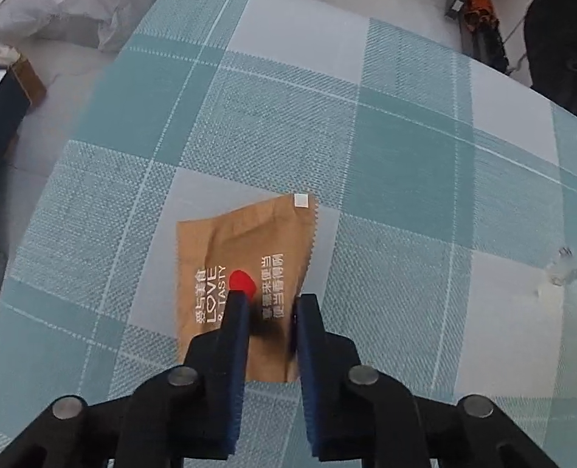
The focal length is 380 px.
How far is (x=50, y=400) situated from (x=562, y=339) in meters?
0.26

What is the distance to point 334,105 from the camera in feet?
0.59

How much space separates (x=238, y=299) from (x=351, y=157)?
0.09 m

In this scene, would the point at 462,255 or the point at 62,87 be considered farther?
the point at 62,87

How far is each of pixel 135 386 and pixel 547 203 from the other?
9.39 inches

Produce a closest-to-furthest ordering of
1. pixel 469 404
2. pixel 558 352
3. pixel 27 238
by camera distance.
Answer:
pixel 469 404, pixel 27 238, pixel 558 352

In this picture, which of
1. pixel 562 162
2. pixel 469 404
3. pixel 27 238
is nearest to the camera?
pixel 469 404

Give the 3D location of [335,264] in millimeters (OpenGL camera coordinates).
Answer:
(20, -13, -158)

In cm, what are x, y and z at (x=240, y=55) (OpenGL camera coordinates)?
(-2.5, 9.4, -18.0)

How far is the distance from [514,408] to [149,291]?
0.19 meters

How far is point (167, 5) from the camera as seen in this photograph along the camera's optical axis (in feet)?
0.61

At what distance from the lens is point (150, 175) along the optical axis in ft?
0.51

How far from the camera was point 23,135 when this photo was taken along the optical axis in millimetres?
573

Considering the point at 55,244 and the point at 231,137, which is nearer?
the point at 55,244

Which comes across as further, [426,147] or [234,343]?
[426,147]

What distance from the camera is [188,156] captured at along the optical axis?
161 mm

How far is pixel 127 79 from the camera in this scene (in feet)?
0.55

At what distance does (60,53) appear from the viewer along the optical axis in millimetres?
633

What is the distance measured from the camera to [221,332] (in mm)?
97

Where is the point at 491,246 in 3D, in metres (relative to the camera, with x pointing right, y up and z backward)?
(0.105, -0.007, -0.174)

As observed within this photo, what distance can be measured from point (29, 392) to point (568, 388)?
0.904 ft

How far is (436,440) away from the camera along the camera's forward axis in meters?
0.07

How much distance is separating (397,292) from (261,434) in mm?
83
